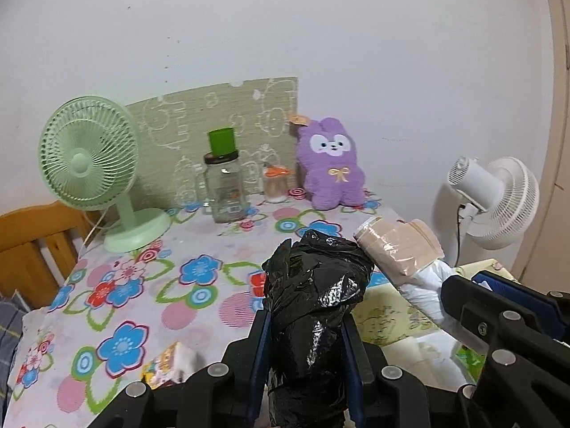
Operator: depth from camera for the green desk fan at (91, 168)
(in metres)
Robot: 0.348 m.
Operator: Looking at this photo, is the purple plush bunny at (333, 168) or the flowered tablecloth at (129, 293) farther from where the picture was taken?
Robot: Looks like the purple plush bunny.
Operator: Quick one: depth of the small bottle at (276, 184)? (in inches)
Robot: Somewhere near 23.6 in.
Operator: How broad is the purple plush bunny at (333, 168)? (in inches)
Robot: Probably around 5.0 in.
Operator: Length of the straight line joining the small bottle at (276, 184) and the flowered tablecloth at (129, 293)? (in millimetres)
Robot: Looks like 381 mm.
